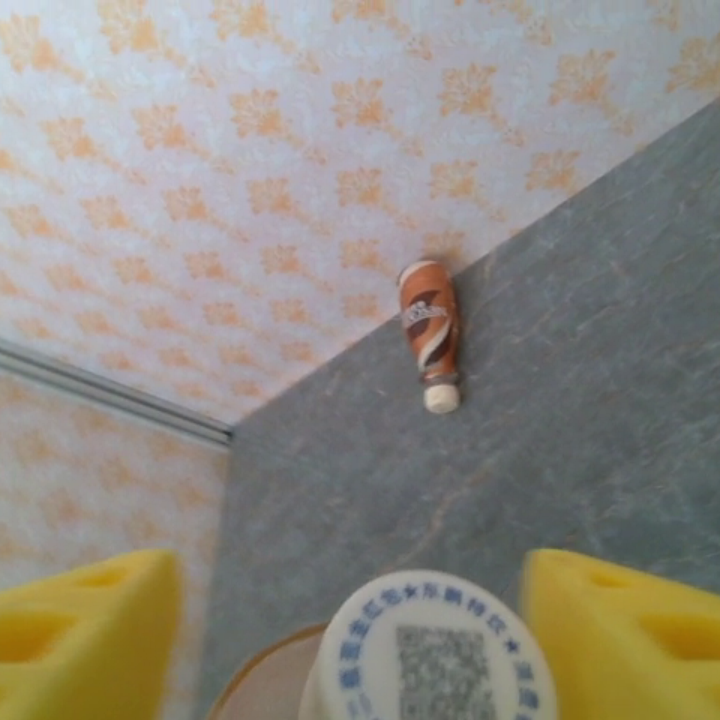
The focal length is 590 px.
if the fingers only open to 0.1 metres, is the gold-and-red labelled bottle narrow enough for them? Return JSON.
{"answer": true}
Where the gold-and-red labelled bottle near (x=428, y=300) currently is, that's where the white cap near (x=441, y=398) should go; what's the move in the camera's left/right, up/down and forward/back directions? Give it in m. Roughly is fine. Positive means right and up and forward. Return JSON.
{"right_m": -0.01, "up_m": 0.10, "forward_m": 0.04}
